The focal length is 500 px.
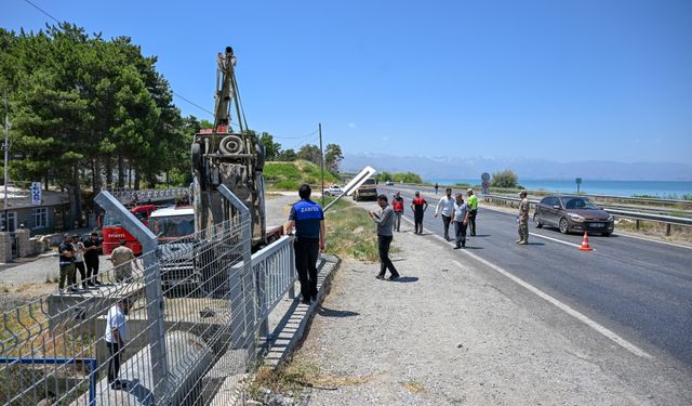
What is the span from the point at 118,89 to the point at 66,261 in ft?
81.6

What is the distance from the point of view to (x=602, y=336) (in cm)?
676

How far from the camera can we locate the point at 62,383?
5.11 m

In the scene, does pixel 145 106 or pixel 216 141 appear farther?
pixel 145 106

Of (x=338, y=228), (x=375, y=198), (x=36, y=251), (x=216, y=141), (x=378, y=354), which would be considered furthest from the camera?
(x=375, y=198)

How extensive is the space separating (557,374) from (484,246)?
11.1 meters

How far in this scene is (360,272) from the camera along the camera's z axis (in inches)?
468

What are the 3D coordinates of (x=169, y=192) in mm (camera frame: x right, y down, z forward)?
(-15744, -963, 44781)

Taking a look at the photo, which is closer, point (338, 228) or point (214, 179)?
point (214, 179)

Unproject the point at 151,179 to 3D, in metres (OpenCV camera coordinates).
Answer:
(-16.59, -2.03, 42.97)

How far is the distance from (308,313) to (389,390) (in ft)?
8.08

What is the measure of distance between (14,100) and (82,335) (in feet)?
119

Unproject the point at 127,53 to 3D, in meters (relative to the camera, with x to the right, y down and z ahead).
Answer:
(-17.79, -12.12, 40.84)

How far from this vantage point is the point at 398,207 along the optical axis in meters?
21.7

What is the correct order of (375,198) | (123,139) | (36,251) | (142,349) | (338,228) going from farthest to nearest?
(375,198)
(123,139)
(36,251)
(338,228)
(142,349)

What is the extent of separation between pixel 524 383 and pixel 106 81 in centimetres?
3481

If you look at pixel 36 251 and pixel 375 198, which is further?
pixel 375 198

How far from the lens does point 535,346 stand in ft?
20.9

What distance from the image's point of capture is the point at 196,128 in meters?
72.1

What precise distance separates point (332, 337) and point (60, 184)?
32520mm

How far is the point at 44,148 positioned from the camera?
30.2m

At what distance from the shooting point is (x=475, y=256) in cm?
1427

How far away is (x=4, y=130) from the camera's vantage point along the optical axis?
96.1 feet
